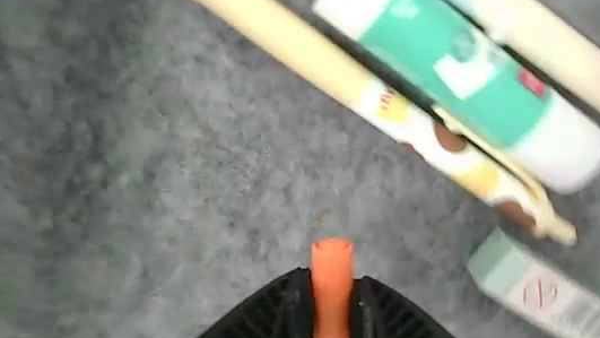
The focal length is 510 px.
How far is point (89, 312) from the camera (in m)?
0.156
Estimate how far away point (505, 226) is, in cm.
15.9
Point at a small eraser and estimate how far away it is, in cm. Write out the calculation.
Pixel: (558, 303)
Edge pixels: (541, 329), (574, 281)
Span in the image = √((574 − 541)² + (329 − 281)²) = 58 px
Real span ≈ 1.8 cm
Depth = focal length × real span ÷ span in the image = 510 × 1.8 ÷ 58 = 15.8 cm
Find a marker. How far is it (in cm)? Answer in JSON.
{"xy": [331, 275], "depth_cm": 11.7}
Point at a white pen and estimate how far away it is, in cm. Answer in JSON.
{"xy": [564, 54], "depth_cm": 13.6}
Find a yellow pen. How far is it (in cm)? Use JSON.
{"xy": [281, 43], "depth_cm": 12.6}
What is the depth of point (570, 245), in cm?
16.3
